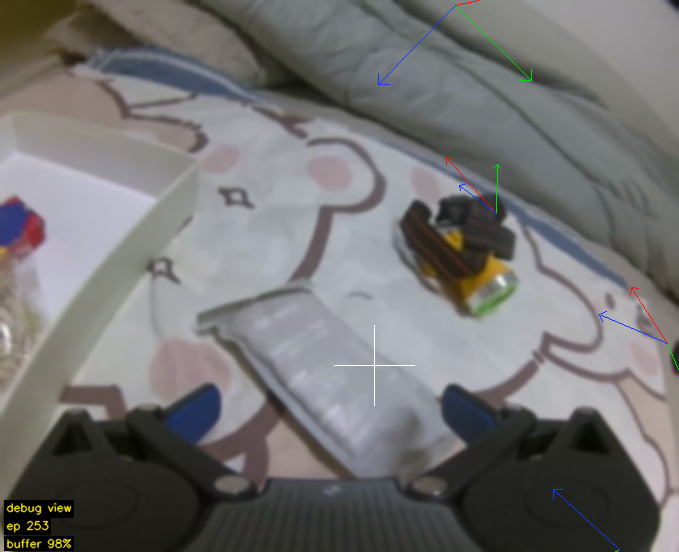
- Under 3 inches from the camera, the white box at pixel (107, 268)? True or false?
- false
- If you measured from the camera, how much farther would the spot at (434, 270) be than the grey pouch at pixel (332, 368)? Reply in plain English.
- The distance from the camera to the spot at (434, 270) minus the distance to the grey pouch at pixel (332, 368) comes out to 3.8 inches.
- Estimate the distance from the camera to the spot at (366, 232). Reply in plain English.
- The scene depth at the spot at (366, 232) is 10.8 inches.
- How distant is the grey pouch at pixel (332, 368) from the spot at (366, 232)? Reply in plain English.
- A straight line from the spot at (366, 232) to the grey pouch at pixel (332, 368) would be 5.5 inches long.
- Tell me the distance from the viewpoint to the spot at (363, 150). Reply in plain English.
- In this image, the depth of the spot at (363, 150) is roughly 13.1 inches.
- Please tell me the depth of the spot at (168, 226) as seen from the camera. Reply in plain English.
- The distance from the camera to the spot at (168, 226) is 8.1 inches.
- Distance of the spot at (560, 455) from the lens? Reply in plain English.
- From the viewpoint of this photo, the spot at (560, 455) is 2.3 inches away.
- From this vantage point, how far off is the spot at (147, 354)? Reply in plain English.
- The spot at (147, 354) sits 6.2 inches from the camera.
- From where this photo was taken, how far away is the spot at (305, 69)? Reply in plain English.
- The spot at (305, 69) has a depth from the camera of 17.7 inches.
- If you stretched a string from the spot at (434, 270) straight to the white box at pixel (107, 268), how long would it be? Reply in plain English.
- The direct distance between the spot at (434, 270) and the white box at pixel (107, 268) works out to 9.0 inches.
